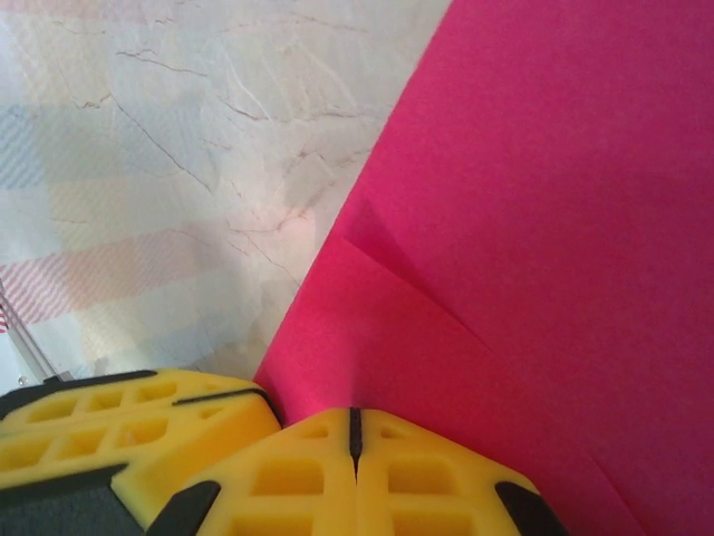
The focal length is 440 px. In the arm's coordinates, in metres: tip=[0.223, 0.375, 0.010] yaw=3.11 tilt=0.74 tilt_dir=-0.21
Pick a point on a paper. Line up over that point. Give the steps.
Paper: at (537, 201)
Going straight down, the gripper lands at: (363, 431)
Error right in the image ≈ 0.031 m
Error up in the image ≈ 0.053 m
Image right, in the arm's axes = (cos(yaw), sin(yaw)) = (cos(3.11), sin(3.11)) = (-1.000, 0.032)
Image up, in the arm's axes = (-sin(yaw), cos(yaw)) = (-0.032, -1.000)
Move = error right × image right + error up × image up = 0.031 × (-1.000, 0.032) + 0.053 × (-0.032, -1.000) = (-0.033, -0.052) m
Target = tip + move = (0.223, 0.375) + (-0.033, -0.052) = (0.190, 0.323) m
Length of the move = √((-0.033)² + (-0.052)²) = 0.062 m
Lined up already (within 0.02 m)? 0.062 ≥ 0.02, so no
